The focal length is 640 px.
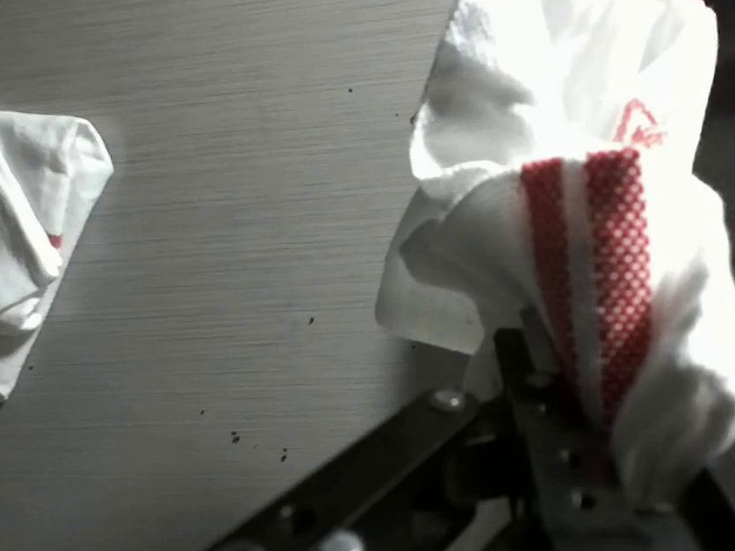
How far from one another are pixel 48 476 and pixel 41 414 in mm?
49

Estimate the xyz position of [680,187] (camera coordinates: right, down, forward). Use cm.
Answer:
(5.3, -1.5, 10.5)

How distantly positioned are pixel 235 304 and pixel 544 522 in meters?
0.376

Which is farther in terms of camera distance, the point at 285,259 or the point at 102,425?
the point at 102,425

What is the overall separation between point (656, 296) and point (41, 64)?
0.446m

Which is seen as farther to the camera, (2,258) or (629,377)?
(2,258)

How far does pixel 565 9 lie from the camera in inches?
5.59

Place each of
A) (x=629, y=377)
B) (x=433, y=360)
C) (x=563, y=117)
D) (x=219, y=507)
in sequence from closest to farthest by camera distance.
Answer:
(x=629, y=377)
(x=563, y=117)
(x=433, y=360)
(x=219, y=507)

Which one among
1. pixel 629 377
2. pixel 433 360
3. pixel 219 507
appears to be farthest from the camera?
pixel 219 507

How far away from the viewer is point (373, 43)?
0.388m

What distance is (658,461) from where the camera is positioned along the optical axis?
10.1 cm

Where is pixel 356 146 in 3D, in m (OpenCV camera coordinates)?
(-0.006, -0.079, 0.401)

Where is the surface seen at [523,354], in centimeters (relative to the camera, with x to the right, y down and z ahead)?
(3.4, 1.7, 13.8)

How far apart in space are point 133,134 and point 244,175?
7.8cm

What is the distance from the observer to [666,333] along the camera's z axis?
101 mm

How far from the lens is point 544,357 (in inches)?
5.22

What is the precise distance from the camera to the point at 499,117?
14.3 cm

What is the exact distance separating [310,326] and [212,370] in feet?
0.259

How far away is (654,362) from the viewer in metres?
0.101

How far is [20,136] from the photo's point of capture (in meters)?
0.435

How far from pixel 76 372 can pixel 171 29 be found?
246mm

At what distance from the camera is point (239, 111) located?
415 mm
